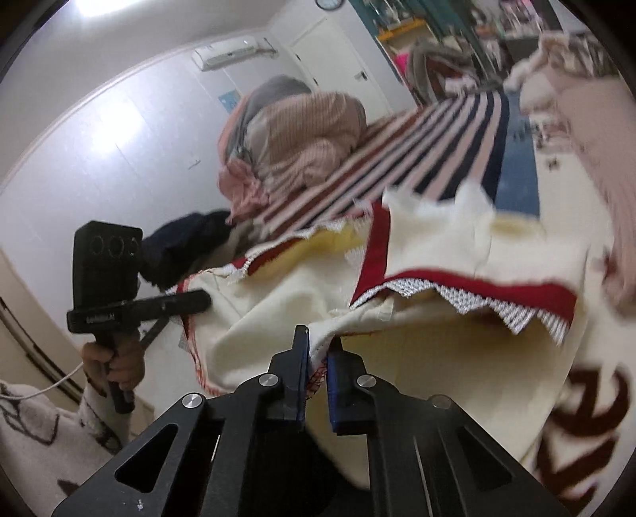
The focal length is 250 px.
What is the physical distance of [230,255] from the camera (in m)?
0.51

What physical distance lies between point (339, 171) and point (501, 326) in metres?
0.67

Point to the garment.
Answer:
(457, 255)

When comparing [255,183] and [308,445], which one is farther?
[255,183]

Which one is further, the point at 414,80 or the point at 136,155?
the point at 136,155

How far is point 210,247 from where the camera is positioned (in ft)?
1.61

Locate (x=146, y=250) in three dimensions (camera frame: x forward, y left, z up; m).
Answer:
(0.448, 0.363, 0.043)

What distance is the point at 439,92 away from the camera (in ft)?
4.46

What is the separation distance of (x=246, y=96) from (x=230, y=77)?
85.20 inches

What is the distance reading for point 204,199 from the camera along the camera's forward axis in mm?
2239

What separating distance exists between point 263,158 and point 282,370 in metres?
0.88

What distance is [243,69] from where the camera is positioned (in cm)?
226.8

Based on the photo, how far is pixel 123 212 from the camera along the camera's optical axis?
1735mm

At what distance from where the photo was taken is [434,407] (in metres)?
0.06

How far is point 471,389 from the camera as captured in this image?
0.432 feet

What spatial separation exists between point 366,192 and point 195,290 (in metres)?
0.42

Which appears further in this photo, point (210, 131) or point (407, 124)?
point (210, 131)

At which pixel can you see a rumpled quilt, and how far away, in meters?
[294, 135], 0.765 meters

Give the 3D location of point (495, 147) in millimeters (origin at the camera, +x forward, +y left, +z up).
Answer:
(348, -377, 251)
